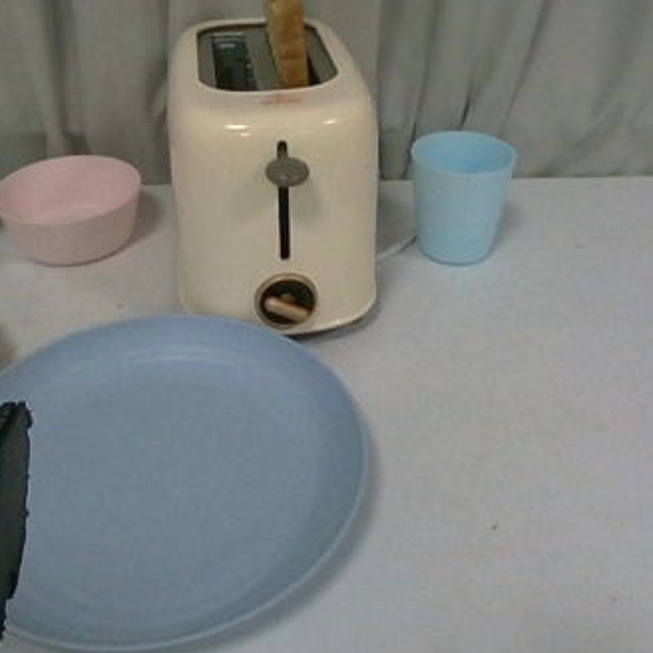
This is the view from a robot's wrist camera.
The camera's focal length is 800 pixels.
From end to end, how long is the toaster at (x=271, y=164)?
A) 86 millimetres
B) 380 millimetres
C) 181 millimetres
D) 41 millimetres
C
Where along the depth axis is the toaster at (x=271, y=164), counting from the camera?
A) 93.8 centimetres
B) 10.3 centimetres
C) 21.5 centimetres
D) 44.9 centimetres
D
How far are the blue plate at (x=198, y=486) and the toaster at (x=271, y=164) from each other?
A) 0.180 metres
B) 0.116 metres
A
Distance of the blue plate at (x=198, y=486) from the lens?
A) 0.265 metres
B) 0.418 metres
B
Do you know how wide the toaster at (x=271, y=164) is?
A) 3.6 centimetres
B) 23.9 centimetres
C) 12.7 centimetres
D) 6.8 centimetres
C
